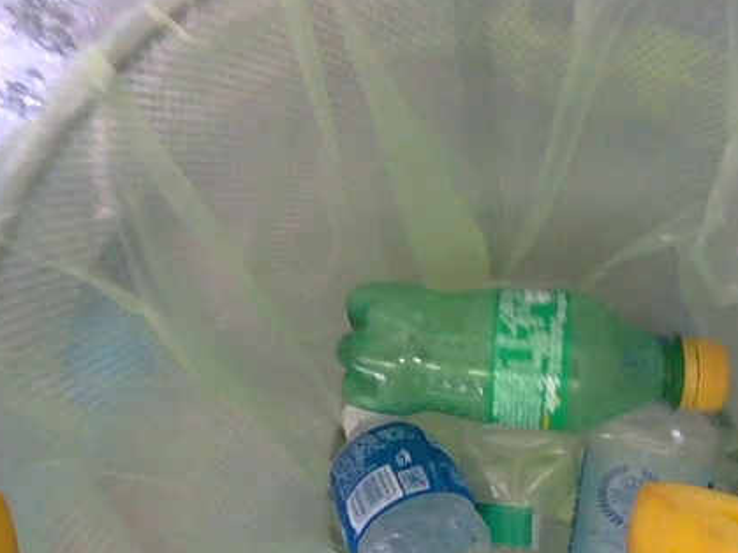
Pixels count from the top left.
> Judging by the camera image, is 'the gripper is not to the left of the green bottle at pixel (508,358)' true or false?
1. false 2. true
1. false
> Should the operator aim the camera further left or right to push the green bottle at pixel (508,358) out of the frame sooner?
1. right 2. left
2. left
